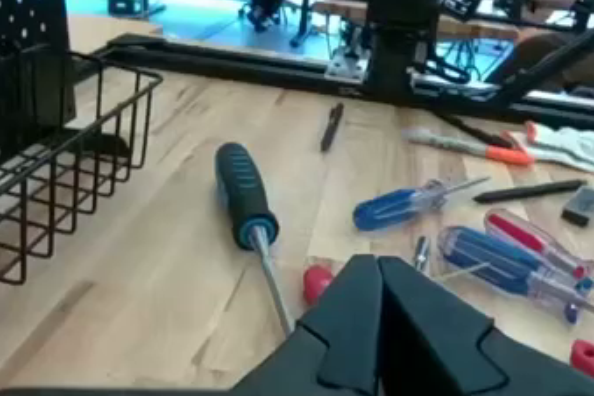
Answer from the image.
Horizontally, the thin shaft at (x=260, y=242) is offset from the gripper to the left.
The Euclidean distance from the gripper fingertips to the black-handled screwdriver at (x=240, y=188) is 27.2 cm.
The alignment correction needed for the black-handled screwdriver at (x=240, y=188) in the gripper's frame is 6.5 cm to the left and 7.5 cm down.
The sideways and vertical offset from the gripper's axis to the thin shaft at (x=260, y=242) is 4.9 cm to the left and 9.5 cm down.
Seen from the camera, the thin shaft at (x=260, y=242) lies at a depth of 34.4 cm.
